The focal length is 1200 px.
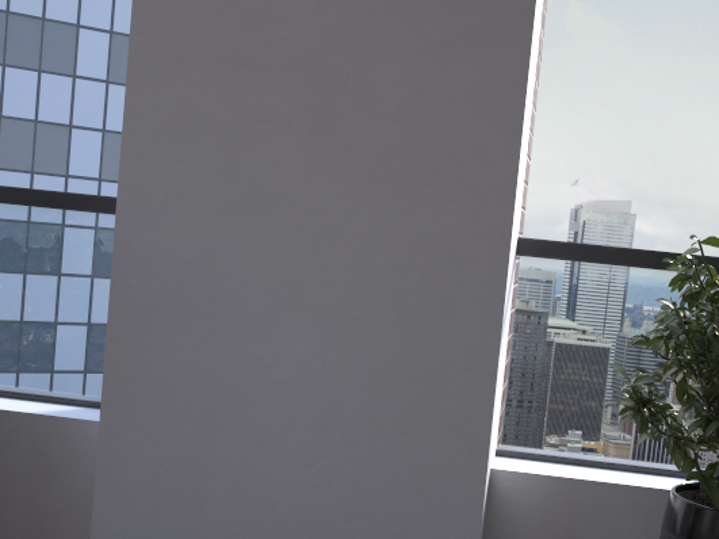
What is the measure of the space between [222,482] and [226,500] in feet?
0.15

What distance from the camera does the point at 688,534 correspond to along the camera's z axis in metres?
2.62

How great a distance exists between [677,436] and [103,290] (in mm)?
1670

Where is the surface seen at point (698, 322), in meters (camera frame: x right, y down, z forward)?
(0.75, 0.12, 2.61)

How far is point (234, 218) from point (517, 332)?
2.72 ft

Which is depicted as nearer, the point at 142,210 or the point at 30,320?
the point at 142,210

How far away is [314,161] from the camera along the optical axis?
2992mm

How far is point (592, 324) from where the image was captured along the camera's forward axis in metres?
3.22

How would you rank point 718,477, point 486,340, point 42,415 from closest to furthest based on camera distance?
point 718,477
point 486,340
point 42,415

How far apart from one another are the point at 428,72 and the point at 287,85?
35 cm

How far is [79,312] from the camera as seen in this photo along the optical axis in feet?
11.4

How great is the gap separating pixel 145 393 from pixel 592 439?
3.92ft

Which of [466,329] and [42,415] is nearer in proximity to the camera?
[466,329]

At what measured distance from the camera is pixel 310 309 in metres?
3.00

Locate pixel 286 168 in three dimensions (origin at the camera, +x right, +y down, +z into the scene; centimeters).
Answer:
(-18, -25, 301)

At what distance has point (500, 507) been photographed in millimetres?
3078

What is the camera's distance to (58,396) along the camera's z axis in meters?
3.49

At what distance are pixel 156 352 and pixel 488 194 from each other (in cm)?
93

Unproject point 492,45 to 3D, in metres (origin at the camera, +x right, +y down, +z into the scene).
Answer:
(0.32, -0.54, 2.91)

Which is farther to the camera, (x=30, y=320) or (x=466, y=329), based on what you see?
(x=30, y=320)

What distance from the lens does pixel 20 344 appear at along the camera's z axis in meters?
3.51

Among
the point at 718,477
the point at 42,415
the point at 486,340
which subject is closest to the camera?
the point at 718,477

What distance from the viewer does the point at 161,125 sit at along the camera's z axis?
3059 mm
